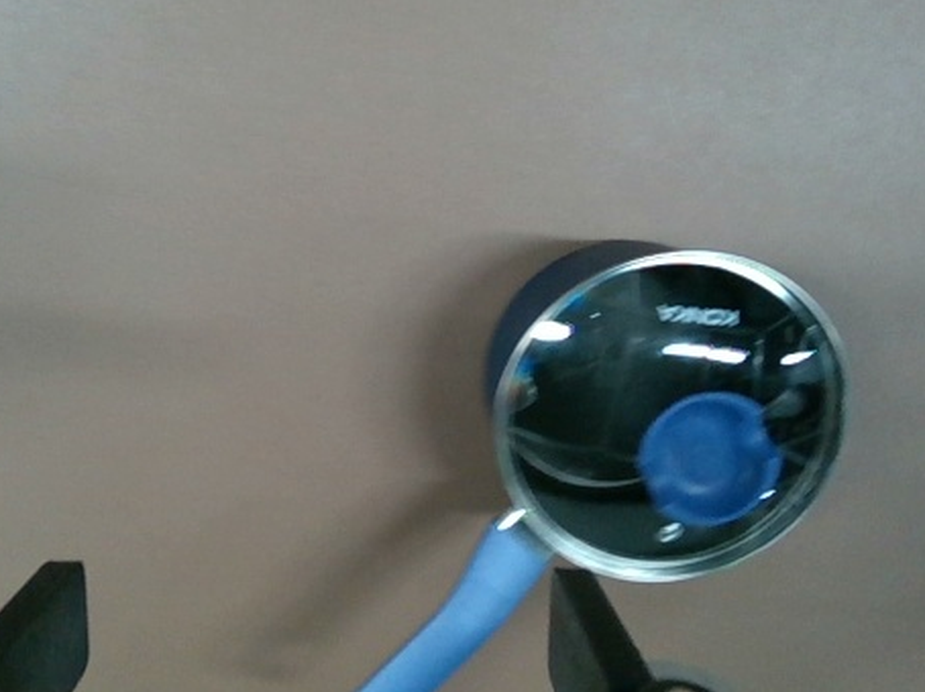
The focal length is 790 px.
What's the fingertip-to-target distance if the target is the lid knob?
23.9 cm

